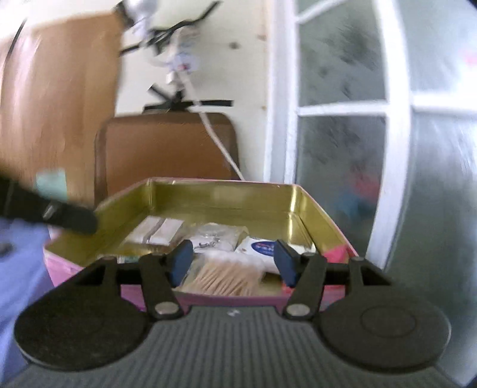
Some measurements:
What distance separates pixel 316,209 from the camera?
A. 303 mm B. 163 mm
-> A.
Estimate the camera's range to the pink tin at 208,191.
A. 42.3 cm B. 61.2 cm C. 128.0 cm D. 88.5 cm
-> A.
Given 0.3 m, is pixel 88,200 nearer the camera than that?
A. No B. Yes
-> A.
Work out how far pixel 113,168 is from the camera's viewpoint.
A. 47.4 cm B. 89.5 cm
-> A.
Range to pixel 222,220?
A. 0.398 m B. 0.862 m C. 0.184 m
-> A.
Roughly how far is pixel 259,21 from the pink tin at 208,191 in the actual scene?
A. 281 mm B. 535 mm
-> B.
